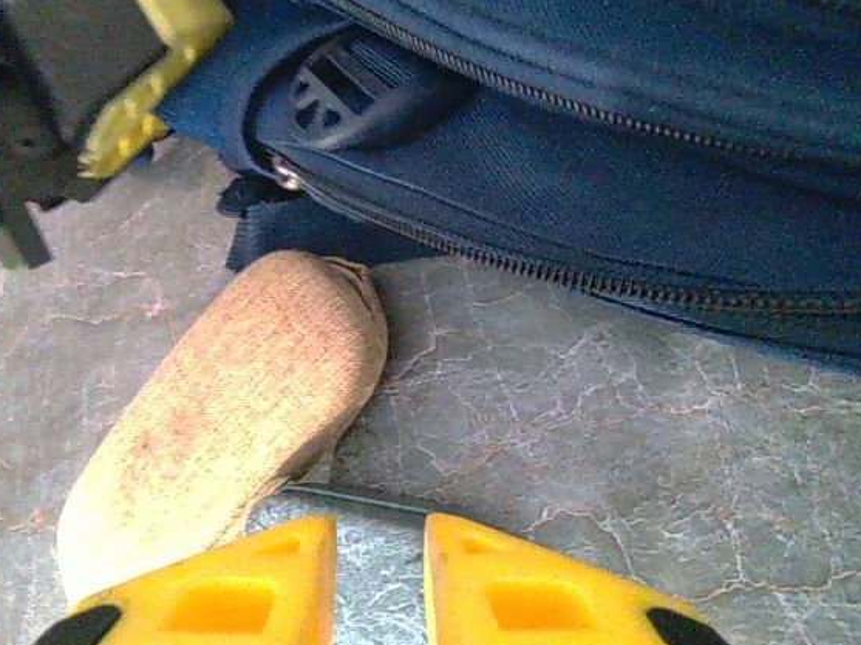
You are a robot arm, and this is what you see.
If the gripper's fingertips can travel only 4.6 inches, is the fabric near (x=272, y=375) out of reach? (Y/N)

N

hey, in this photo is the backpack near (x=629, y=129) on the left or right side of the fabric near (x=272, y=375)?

right

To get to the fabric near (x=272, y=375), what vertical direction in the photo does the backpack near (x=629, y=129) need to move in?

down

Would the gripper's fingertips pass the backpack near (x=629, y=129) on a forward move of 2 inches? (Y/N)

Y

